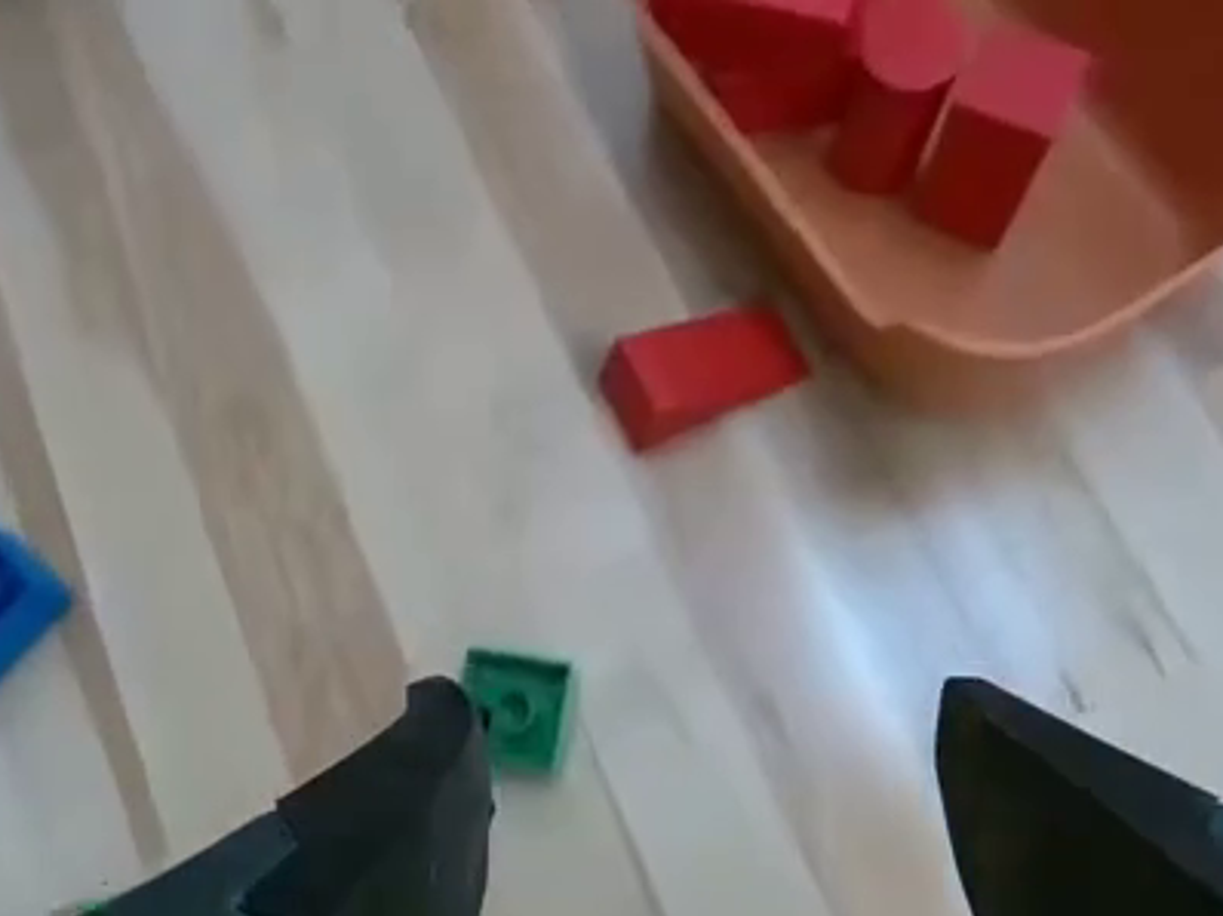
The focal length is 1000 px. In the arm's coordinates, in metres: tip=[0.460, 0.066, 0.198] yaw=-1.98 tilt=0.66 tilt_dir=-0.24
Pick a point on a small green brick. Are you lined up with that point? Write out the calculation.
Small green brick: pixel (514, 708)
Where the gripper would land if lowered straight down: (731, 812)
Gap right in the picture ≈ -0.063 m
Gap up in the picture ≈ 0.029 m
Picture right, in the arm's axes = (cos(yaw), sin(yaw)) = (cos(-1.98), sin(-1.98)) = (-0.398, -0.917)
Picture up, in the arm's axes = (-sin(yaw), cos(yaw)) = (0.917, -0.398)
Move = gap right × picture right + gap up × picture up = -0.063 × (-0.398, -0.917) + 0.029 × (0.917, -0.398) = (0.052, 0.046) m
Goal = tip + move = (0.460, 0.066) + (0.052, 0.046) = (0.512, 0.112) m
Length of the move = √(0.052² + 0.046²) = 0.069 m
Lined up (within 0.02 m)? 0.069 ≥ 0.02, so no
